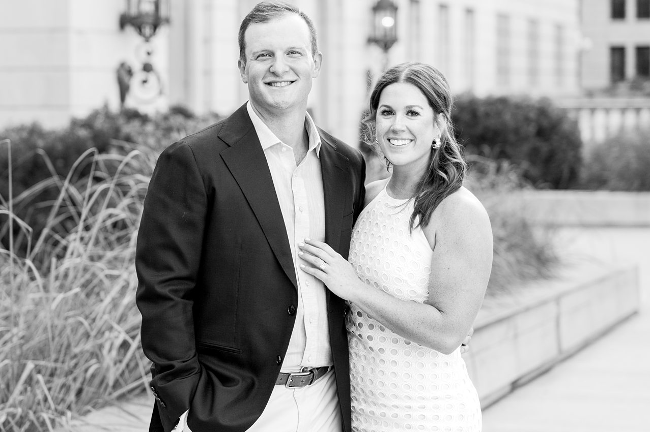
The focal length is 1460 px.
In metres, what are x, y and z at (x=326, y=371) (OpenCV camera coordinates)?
(0.00, 0.43, 4.03)

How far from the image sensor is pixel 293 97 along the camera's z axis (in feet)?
12.7

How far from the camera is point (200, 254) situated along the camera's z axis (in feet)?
12.7

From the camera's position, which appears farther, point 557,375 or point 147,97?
point 147,97

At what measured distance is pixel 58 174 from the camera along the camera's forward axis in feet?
35.4

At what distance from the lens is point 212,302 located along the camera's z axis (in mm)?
3858

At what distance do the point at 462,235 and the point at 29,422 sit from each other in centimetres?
240

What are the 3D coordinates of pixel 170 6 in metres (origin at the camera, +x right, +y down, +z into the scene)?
(-1.68, -2.28, 15.73)

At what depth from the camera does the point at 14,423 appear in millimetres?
5570

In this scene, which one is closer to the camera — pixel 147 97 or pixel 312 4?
pixel 147 97

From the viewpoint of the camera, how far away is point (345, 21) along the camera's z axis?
21.1 meters

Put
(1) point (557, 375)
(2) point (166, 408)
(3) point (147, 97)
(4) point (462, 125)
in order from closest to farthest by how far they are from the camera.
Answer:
(2) point (166, 408) → (1) point (557, 375) → (3) point (147, 97) → (4) point (462, 125)

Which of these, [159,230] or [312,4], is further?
[312,4]

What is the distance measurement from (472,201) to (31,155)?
23.8 feet

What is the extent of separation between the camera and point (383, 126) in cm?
404

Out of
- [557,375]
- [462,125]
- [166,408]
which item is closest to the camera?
[166,408]

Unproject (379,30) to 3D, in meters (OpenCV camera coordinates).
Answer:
(0.83, -2.81, 22.17)

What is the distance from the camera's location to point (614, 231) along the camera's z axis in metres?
17.1

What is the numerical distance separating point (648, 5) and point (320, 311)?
252ft

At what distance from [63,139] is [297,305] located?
7.42 meters

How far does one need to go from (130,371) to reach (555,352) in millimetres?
3794

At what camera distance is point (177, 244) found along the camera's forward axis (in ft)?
12.4

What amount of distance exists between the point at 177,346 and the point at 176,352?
0.06 feet
